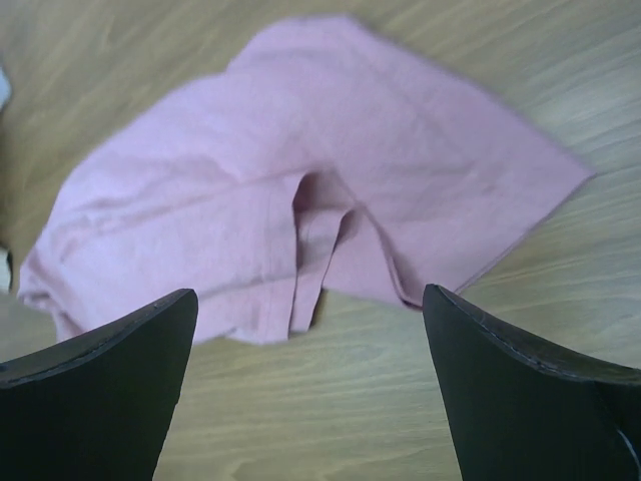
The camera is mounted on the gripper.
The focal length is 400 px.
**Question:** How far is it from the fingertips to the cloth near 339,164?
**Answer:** Close to 6.0 inches.

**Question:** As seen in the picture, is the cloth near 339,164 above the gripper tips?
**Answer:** Yes.

